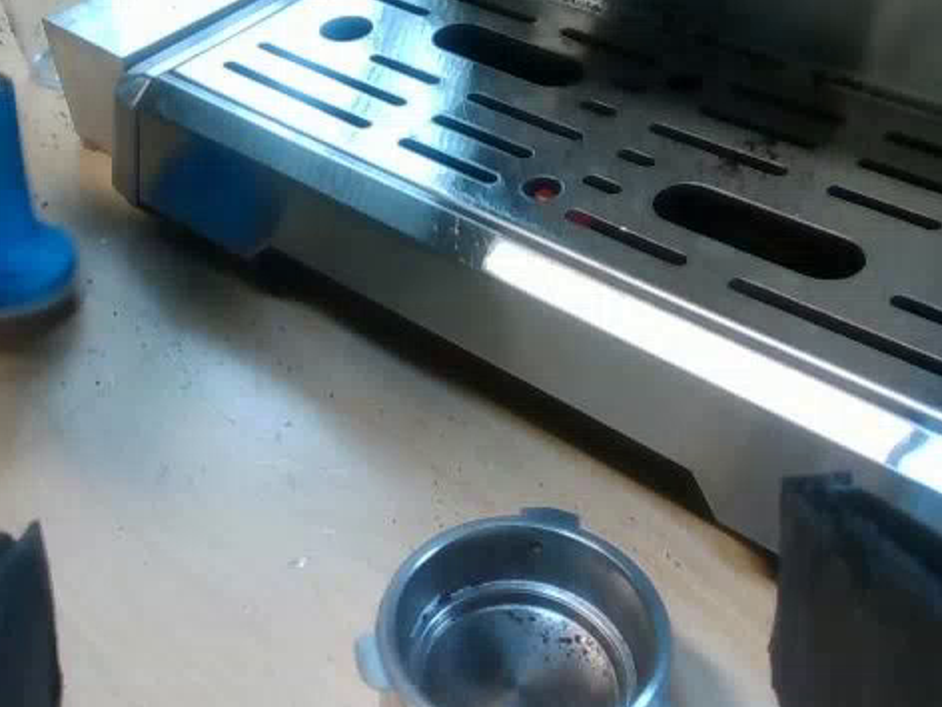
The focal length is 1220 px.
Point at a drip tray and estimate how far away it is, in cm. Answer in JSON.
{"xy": [567, 164], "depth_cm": 34.0}
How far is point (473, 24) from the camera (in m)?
0.407
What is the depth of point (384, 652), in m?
0.249
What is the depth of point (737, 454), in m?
0.283
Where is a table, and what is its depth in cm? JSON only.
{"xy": [228, 442], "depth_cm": 35.0}
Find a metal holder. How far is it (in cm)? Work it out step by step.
Location: (523, 632)
Edges: (358, 644), (671, 644)
Size in the image = 671 - 358 = 313 px
True size: about 6.6 cm
Distance from the camera = focal length * true size / size in the image = 1220 * 6.6 / 313 = 25.7 cm
